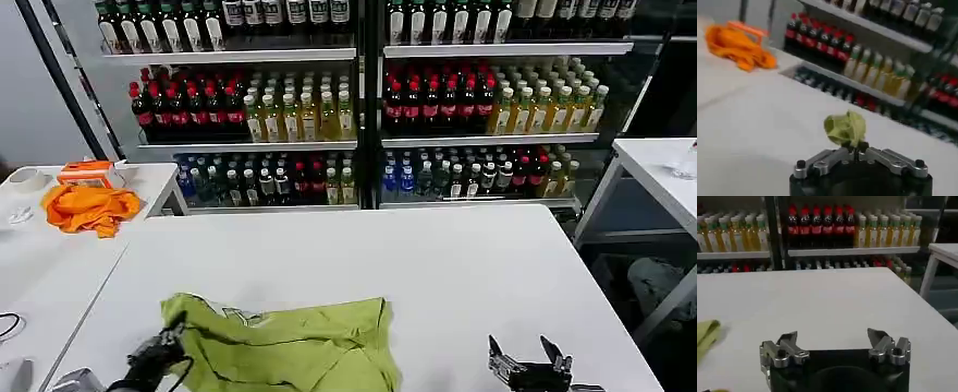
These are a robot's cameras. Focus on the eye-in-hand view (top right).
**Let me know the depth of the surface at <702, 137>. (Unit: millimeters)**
320 millimeters

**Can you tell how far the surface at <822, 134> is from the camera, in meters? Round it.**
0.43 meters

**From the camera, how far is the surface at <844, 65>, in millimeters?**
1137 millimeters

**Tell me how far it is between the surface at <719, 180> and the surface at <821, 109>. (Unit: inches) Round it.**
12 inches

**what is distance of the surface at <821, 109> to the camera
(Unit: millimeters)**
534 millimeters

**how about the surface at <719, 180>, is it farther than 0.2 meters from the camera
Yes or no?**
yes

